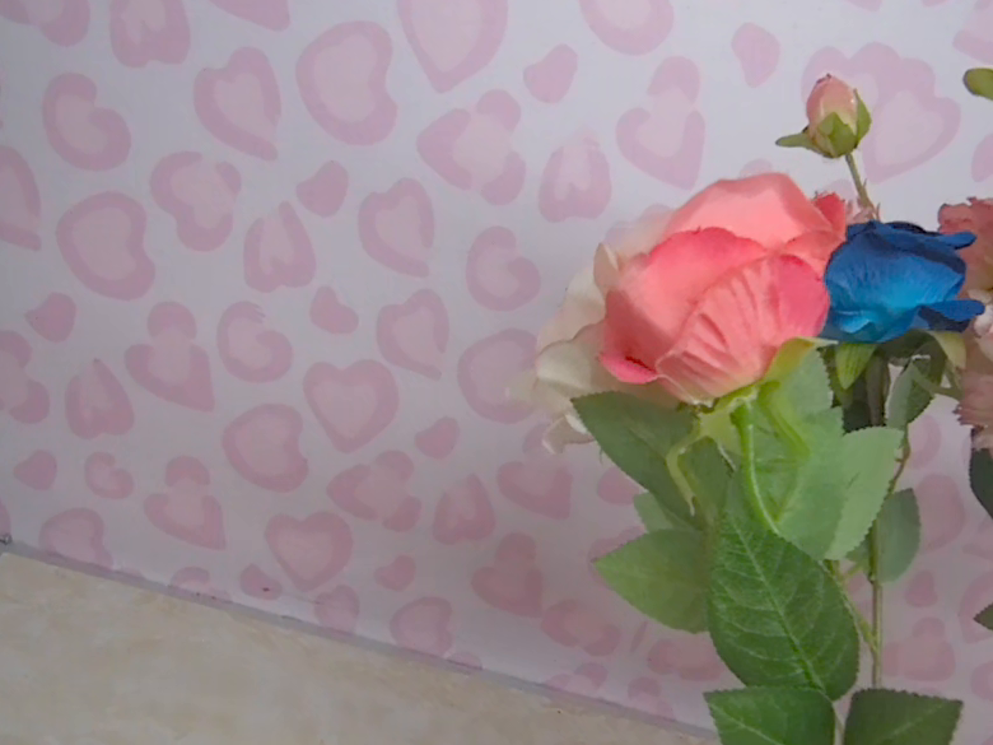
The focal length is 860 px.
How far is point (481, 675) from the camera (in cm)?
75.3
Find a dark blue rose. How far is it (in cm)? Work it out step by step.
Location: (889, 273)
Edges: (903, 333), (906, 224)
Size in the image = √((906 − 903)² + (333 − 224)²) = 109 px
Physical size ≈ 3.5 cm
Depth = focal length × physical size ÷ size in the image = 860 × 3.5 ÷ 109 = 27.6 cm
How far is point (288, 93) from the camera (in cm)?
58.3
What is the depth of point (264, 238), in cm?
62.2
